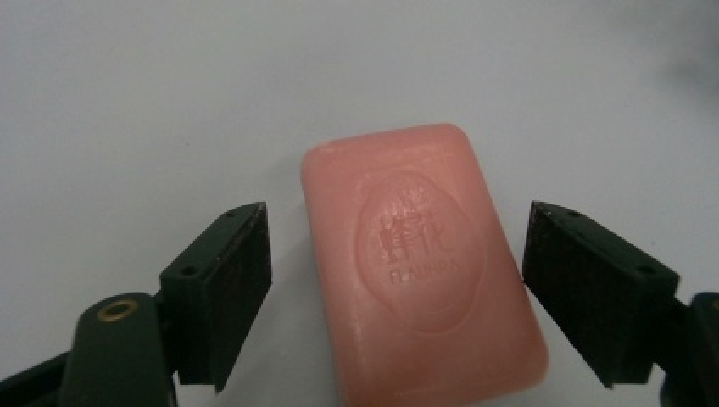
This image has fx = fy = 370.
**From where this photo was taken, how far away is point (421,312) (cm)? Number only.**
8.9

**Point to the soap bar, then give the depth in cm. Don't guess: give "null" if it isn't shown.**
(424,262), 9.4 cm

